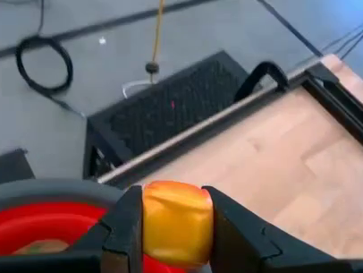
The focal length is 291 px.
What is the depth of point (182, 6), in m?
2.187
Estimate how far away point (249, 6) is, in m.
2.422
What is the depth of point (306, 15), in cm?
254.3
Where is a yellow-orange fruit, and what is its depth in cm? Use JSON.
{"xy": [173, 222], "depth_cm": 8.6}
